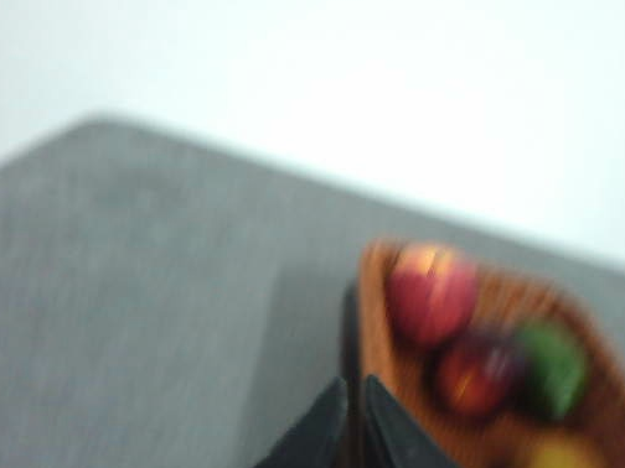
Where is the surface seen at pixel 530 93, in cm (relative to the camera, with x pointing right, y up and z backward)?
(26.8, 17.4, -68.6)

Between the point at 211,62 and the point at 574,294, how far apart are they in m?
0.517

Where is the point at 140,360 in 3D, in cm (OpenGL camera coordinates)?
(-10.6, -7.9, -35.5)

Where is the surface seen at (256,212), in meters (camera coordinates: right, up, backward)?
(-0.060, 0.023, -0.607)

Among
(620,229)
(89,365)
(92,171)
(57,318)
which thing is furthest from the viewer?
(620,229)

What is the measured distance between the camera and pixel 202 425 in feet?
1.053

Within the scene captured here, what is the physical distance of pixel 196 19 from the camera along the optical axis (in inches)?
26.72

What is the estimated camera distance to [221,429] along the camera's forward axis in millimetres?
322

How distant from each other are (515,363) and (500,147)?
1.418 ft

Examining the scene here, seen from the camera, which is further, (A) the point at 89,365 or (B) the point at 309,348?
(B) the point at 309,348

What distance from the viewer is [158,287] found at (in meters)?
0.433

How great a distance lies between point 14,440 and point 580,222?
70.7 cm

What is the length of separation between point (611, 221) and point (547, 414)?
0.480 metres

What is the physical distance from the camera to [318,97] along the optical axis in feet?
2.323

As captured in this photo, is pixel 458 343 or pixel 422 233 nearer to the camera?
pixel 458 343

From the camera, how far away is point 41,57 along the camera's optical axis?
2.332 feet

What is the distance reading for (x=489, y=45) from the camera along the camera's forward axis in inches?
26.16

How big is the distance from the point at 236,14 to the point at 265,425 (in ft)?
1.656

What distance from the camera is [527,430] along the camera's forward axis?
37.7 cm

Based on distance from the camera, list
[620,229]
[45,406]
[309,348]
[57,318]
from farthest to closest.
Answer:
1. [620,229]
2. [309,348]
3. [57,318]
4. [45,406]

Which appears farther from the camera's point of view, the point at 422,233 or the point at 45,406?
the point at 422,233

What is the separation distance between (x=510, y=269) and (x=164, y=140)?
0.456 meters

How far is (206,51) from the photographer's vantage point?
694mm
